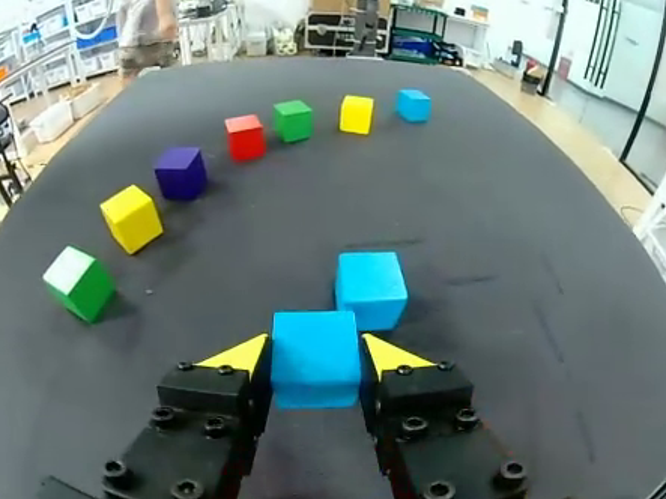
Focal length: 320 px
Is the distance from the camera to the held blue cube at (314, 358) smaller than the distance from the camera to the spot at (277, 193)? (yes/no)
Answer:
Yes.
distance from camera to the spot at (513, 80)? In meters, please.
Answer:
It's 3.47m away.
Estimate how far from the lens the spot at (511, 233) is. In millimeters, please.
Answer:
Depth: 223mm.
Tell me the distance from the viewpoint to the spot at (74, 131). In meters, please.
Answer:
1.86m from the camera.
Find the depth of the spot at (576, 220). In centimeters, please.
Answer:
Approximately 24cm.
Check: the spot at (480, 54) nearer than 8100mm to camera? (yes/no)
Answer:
Yes.
